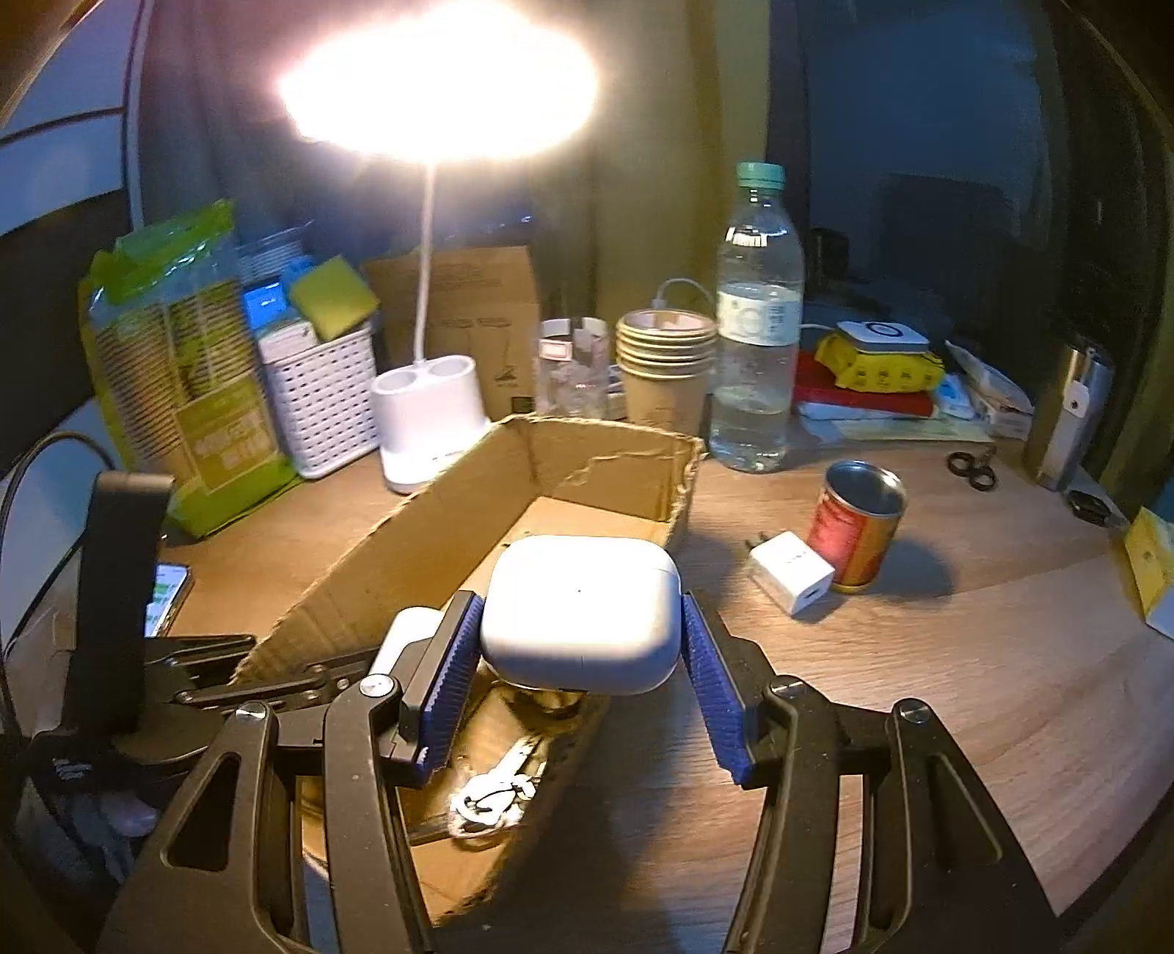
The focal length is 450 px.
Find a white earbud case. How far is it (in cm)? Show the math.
Position in the image: (580, 588)
Opposite edges: (484, 608), (681, 620)
Size in pixels = √((681 − 484)² + (620 − 608)²) = 197 px
Actual size ≈ 4.9 cm
Depth = focal length × actual size ÷ size in pixels = 450 × 4.9 ÷ 197 = 11.2 cm
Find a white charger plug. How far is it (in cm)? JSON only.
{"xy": [793, 573], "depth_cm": 23.0}
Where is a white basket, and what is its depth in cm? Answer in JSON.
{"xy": [323, 397], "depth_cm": 33.6}
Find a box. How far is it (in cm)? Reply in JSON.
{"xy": [588, 456], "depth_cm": 29.6}
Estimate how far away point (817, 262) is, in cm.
49.1
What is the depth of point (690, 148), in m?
0.35
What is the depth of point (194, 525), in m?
0.28
